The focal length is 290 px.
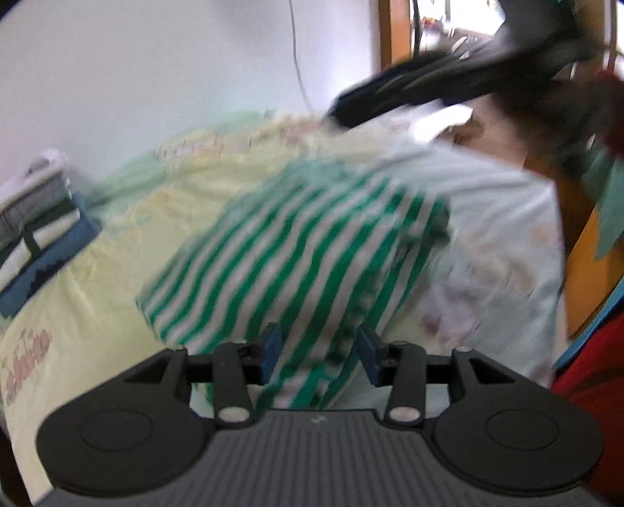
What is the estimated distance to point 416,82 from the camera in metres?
0.13

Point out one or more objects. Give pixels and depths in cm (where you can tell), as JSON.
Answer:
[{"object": "striped shirt", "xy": [296, 250]}, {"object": "bed", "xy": [117, 242], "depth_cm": 35.1}]

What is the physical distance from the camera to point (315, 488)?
0.04m

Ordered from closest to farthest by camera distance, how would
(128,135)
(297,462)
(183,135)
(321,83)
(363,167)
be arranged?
(297,462) < (363,167) < (128,135) < (183,135) < (321,83)

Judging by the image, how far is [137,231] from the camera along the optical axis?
14.33 inches

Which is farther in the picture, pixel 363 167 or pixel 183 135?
pixel 183 135

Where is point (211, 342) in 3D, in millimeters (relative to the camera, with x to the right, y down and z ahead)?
(-77, 58, 186)

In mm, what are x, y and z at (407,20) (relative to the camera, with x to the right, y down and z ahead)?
(475, -1316, 1145)

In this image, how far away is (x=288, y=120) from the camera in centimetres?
58.5

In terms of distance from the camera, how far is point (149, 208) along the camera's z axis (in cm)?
40.2

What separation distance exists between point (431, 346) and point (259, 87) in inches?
34.32

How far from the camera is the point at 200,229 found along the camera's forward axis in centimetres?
34.3

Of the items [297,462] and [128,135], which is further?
[128,135]

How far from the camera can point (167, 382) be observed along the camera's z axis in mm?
68

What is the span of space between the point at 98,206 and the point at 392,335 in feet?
1.88

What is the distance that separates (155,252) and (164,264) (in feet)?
0.11

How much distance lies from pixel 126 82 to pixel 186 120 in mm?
205

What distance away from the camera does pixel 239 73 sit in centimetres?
69.4
